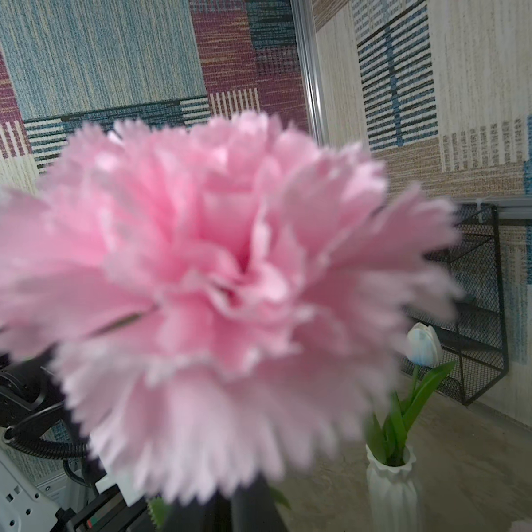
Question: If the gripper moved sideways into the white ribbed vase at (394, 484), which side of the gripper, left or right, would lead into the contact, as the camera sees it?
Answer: right

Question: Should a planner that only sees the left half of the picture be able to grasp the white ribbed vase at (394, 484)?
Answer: no

